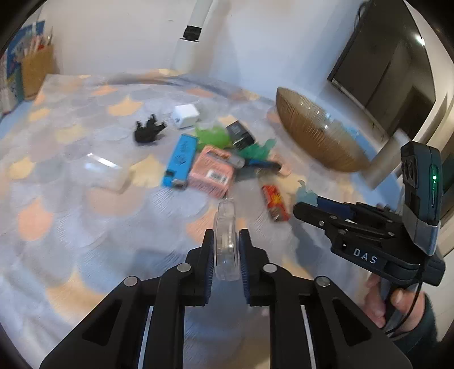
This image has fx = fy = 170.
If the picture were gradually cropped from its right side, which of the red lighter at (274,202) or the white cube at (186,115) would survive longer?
the white cube
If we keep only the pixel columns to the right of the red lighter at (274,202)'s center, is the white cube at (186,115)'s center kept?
no
